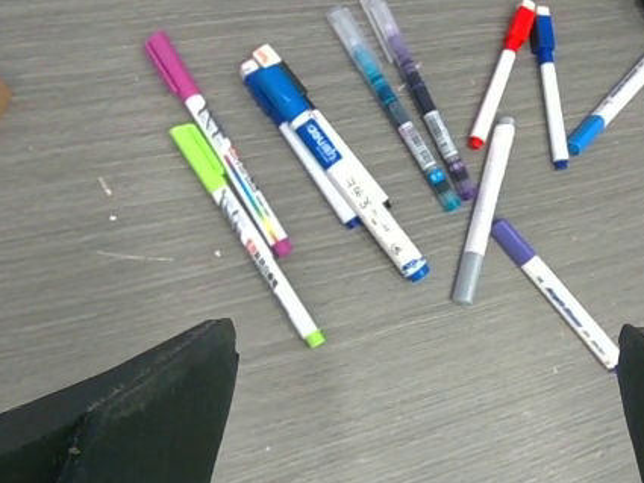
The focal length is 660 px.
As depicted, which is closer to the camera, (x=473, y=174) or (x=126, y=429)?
(x=126, y=429)

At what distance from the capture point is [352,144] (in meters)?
0.393

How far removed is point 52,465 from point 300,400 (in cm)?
28.2

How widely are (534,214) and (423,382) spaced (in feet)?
0.421

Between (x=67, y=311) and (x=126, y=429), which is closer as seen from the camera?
(x=126, y=429)

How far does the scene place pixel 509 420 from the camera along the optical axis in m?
0.372

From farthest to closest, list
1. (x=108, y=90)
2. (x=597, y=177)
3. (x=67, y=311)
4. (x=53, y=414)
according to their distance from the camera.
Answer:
(x=597, y=177)
(x=108, y=90)
(x=67, y=311)
(x=53, y=414)

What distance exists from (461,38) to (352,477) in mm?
278

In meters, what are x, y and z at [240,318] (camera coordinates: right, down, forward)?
(-0.042, 0.042, 0.364)

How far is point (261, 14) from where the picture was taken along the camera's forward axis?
402 millimetres

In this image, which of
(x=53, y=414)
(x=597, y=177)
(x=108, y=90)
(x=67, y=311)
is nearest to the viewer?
(x=53, y=414)

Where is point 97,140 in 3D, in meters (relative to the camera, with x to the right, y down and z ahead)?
(-0.116, -0.054, 0.373)

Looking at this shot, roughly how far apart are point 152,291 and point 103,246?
0.111ft

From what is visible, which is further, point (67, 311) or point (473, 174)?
point (473, 174)

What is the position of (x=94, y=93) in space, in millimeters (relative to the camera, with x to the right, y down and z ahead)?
(-119, -79, 378)

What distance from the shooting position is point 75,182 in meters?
0.367

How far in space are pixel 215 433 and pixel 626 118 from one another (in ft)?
1.274

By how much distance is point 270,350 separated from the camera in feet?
1.188

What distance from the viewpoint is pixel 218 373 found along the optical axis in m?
0.143

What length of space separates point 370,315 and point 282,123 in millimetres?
119

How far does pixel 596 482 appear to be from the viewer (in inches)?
14.60

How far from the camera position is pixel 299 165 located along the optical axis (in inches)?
15.19

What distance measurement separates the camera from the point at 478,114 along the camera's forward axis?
40.4cm
